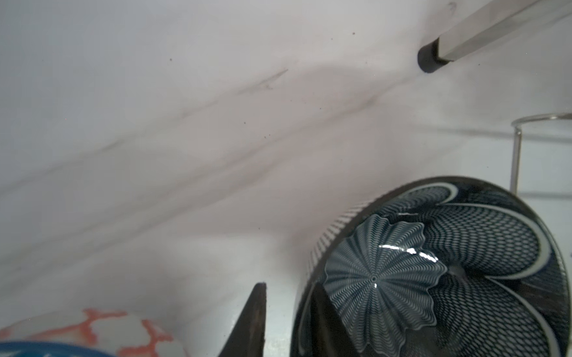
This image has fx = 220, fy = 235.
In the real scene, the navy bowl at [452, 279] and the spot at pixel [453, 117] are separated by 92 millimeters, point to point.
Measured from the camera, the spot at pixel [283, 197] is 126 millimeters away.
The real-world distance between the spot at pixel [283, 197] and the spot at pixel [199, 172] is approximately 48 millimeters.
Comparing how far the spot at pixel [453, 117] and the navy bowl at [452, 279] are from the camera, the nearer is the navy bowl at [452, 279].
The range from the camera to the spot at pixel [319, 53] is 123 millimeters.
In camera coordinates, the spot at pixel [199, 172] has a depth of 118 millimeters.
